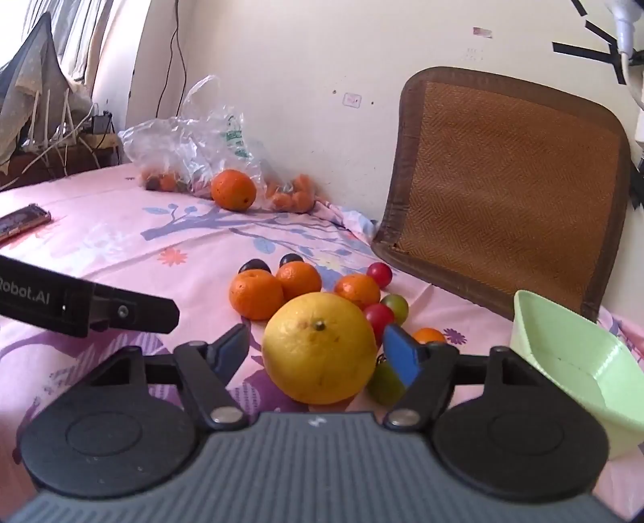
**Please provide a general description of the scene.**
Several fruits of various colours are gathered on a patterned cloth in front of a black and grey gripper. A pale green container stands to the right, and a brown woven panel leans against a pale wall behind. A transparent bag holding more orange fruit rests towards the back.

**Less than 100 cm between the lens and the point at 138,95? Yes or no?**
Yes

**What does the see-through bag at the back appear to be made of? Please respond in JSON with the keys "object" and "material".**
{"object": "see-through bag", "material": "plastic"}

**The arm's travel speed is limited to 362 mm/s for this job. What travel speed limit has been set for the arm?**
The limit is 362 mm/s.

**Distance, the pink bed sheet located at 121,241 to the big yellow fruit located at 320,348 (cm)?**
~27 cm

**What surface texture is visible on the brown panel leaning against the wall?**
The panel has a fine woven texture, framed by a darker brown border.

